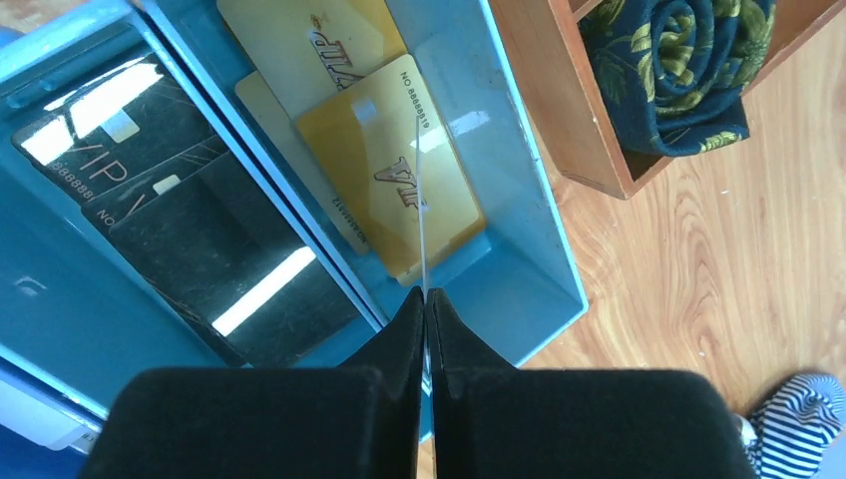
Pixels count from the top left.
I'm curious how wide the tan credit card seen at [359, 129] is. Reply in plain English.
From the image, the width of the tan credit card seen at [359, 129] is estimated at 2.1in.

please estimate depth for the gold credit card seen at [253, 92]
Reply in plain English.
The distance between the camera and the gold credit card seen at [253, 92] comes out to 6.0in.

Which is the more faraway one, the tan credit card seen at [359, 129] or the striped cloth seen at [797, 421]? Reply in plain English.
Comparing the tan credit card seen at [359, 129] with the striped cloth seen at [797, 421], the object at greater depth is the striped cloth.

